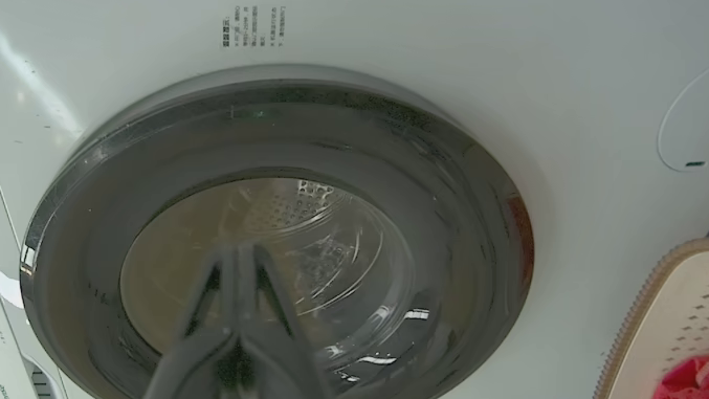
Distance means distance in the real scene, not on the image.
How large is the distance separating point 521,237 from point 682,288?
0.487 ft

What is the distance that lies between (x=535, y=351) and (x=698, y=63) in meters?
0.346

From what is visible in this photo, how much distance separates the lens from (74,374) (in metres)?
0.490

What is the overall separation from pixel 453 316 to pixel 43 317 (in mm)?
408

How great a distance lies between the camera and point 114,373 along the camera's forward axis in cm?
51.6

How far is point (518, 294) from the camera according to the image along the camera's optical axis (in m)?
0.541

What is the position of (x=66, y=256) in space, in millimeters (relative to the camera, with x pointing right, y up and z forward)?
(-250, -48, 411)

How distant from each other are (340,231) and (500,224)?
0.165 m

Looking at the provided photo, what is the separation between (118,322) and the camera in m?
0.497

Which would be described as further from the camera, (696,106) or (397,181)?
(696,106)

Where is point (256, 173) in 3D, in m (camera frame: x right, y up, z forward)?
(-0.081, 0.022, 0.423)

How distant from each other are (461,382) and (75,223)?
505mm

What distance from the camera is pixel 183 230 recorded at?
498mm

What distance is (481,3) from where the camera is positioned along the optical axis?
414 millimetres

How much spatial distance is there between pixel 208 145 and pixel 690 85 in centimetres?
39.9

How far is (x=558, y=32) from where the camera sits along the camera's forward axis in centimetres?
44.3

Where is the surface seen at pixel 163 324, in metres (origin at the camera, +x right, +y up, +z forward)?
(-0.212, -0.140, 0.548)

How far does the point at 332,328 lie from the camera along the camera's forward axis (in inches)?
25.39

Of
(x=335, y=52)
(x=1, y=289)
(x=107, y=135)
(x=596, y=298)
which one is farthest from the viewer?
(x=596, y=298)

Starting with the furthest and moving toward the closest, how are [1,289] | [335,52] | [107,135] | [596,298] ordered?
1. [596,298]
2. [1,289]
3. [335,52]
4. [107,135]

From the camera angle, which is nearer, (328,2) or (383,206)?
(328,2)

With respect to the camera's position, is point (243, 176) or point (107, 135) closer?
point (107, 135)

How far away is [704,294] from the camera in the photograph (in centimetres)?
52.2
